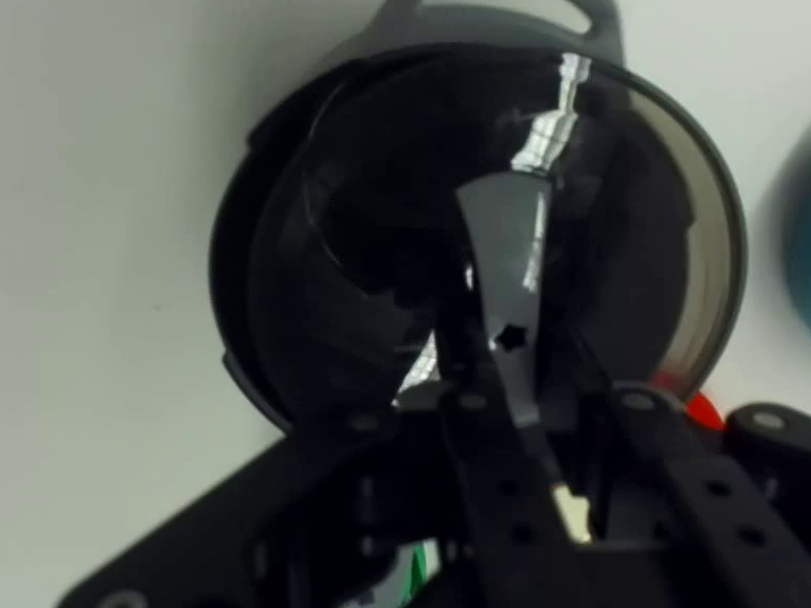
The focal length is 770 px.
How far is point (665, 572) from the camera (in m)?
0.09
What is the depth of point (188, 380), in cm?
30.6
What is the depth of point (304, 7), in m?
0.24
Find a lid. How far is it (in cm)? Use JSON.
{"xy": [493, 109], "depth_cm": 16.4}
